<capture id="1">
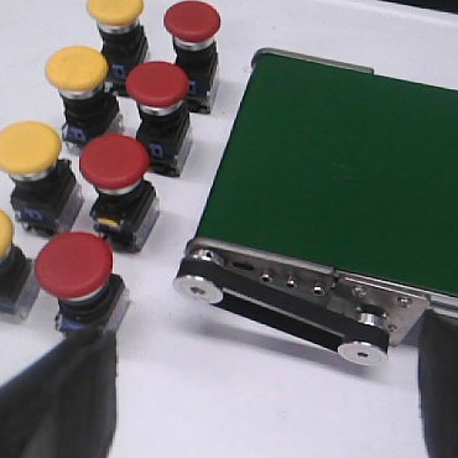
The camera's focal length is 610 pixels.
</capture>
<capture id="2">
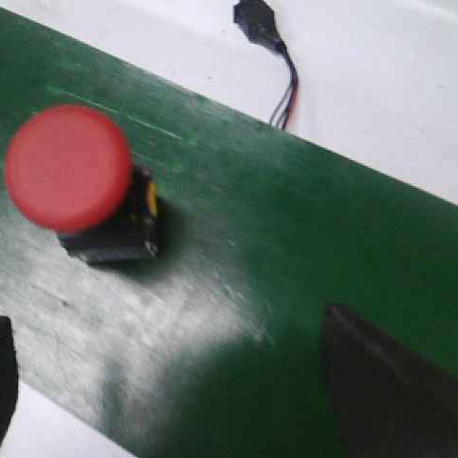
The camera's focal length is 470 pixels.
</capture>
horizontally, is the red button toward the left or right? Left.
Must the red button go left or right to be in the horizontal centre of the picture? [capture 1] Right.
